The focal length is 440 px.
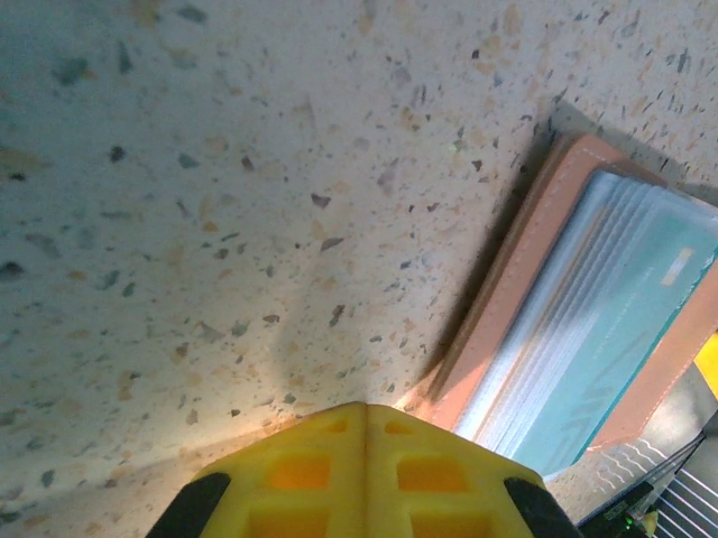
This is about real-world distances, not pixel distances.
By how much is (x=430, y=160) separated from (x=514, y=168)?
0.073ft

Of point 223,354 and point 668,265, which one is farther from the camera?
point 668,265

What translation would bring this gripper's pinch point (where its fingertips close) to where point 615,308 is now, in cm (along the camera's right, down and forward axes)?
(6.3, -2.4, 1.5)

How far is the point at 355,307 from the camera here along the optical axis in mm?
76

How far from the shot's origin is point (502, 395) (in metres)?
0.103

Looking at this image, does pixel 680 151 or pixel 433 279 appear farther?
pixel 680 151

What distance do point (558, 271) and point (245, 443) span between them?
0.069 meters

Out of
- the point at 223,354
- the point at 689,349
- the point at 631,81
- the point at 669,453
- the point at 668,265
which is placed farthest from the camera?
the point at 669,453

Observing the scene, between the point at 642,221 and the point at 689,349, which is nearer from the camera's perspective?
the point at 642,221

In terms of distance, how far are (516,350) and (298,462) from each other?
5.3 cm

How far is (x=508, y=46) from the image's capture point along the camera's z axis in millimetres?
67

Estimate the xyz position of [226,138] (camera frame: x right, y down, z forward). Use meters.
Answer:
(-0.015, -0.015, 0.050)

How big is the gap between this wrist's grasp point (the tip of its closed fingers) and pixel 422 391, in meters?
0.018

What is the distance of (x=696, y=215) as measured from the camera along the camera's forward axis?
0.352 feet

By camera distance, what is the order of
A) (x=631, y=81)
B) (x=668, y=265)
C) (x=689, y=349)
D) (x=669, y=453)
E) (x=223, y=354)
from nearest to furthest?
(x=223, y=354) < (x=631, y=81) < (x=668, y=265) < (x=689, y=349) < (x=669, y=453)

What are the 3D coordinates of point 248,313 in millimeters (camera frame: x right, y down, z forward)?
(-16, 7, 64)

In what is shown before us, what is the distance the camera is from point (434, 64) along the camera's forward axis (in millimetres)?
61

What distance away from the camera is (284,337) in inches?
2.76

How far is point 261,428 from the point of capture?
77 millimetres

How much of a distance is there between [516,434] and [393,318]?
5.8 centimetres

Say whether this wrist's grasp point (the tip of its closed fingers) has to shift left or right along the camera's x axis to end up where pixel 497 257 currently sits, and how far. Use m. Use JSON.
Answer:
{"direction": "right", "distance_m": 0.027}

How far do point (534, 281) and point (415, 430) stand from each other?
0.038 meters

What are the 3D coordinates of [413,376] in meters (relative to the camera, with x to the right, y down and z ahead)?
(0.012, 0.024, 0.098)

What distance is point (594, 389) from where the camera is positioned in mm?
126

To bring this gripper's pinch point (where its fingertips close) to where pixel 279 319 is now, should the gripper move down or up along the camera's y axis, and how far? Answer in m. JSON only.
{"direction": "up", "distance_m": 0.026}

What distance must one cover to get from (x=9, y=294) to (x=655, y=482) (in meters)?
0.664

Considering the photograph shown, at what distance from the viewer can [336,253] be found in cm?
6.8
